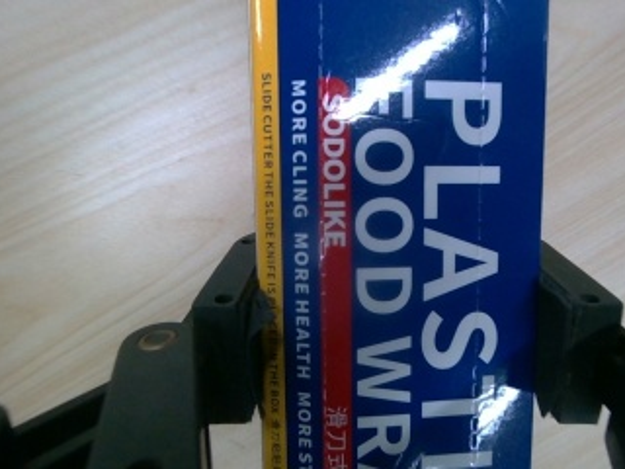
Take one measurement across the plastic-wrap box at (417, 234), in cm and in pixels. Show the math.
Real size ≈ 5.3 cm
Edge pixels: (258, 234), (538, 234)
Size in pixels = 538 - 258 = 280 px
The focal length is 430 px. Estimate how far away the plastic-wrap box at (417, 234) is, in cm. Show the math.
Distance from the camera = focal length * real size / size in pixels = 430 * 5.3 / 280 = 8.1 cm
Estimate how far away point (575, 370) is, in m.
0.075
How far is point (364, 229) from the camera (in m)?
0.078
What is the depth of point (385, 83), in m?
0.075
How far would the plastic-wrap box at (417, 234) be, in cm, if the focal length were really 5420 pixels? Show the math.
Distance from the camera = focal length * real size / size in pixels = 5420 * 5.3 / 280 = 102.6 cm
